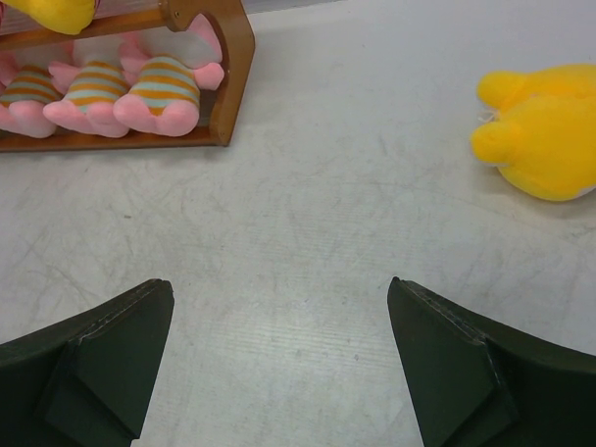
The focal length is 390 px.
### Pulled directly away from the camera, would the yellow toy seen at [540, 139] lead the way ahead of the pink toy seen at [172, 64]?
No.

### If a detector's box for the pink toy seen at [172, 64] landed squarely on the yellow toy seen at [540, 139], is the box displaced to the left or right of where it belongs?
Right.

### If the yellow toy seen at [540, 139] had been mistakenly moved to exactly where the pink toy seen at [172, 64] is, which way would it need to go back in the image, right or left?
Right.

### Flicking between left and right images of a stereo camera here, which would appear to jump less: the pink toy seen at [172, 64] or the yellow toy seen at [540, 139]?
The pink toy.

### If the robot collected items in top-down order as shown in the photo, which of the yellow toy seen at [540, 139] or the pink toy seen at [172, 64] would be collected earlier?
The pink toy.

